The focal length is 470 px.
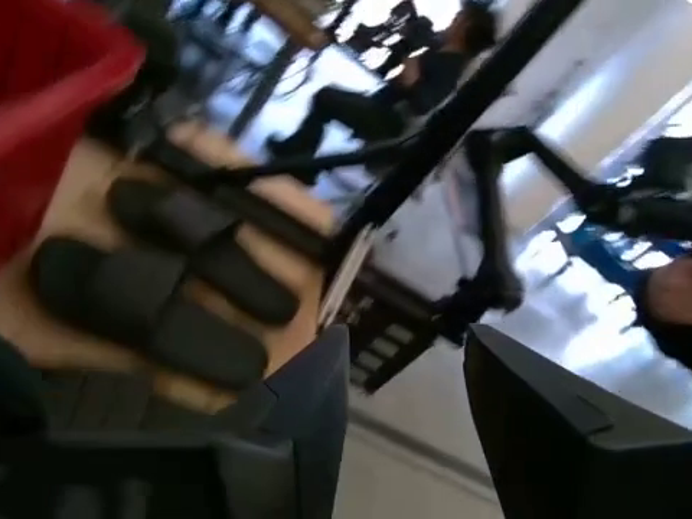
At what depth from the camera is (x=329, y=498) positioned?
0.258 ft

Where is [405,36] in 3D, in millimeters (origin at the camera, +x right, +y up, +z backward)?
(290, 1070, -2234)

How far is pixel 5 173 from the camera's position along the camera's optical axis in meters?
0.287

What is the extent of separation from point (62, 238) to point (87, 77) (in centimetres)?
19.3

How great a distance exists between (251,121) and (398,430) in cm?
164.2

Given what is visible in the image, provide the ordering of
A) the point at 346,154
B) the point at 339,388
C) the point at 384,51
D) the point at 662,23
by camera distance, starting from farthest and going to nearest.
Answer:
the point at 662,23, the point at 384,51, the point at 346,154, the point at 339,388

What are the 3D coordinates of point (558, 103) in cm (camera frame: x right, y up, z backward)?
(181.5, 133.4, -389.1)

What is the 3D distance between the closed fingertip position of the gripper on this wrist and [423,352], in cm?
72.5

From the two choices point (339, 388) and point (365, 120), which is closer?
point (339, 388)

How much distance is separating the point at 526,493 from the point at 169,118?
2.381ft

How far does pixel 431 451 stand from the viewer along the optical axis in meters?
1.925

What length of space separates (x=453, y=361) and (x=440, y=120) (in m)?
2.158

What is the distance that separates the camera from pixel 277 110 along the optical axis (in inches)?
99.83

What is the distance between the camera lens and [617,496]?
0.051 m

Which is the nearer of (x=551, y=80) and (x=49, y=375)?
(x=49, y=375)

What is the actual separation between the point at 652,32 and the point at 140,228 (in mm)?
4396

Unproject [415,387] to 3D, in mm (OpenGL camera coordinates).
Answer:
(331, -600, -2178)

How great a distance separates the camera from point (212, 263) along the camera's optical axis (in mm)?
552

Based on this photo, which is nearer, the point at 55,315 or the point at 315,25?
the point at 55,315

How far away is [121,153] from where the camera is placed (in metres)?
0.619

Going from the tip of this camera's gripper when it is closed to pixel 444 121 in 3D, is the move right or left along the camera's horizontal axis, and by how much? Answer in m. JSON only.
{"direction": "right", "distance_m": 0.111}

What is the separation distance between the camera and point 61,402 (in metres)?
0.349

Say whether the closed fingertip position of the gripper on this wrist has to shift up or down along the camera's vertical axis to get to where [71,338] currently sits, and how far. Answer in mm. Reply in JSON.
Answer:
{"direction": "down", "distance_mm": 48}

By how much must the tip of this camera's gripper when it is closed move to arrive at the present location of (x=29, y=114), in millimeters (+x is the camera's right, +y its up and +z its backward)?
(-192, 101, -159)

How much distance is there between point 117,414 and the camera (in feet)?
1.200

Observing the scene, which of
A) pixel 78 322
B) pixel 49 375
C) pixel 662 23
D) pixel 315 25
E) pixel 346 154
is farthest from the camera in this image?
pixel 662 23

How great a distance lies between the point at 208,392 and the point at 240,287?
136 millimetres
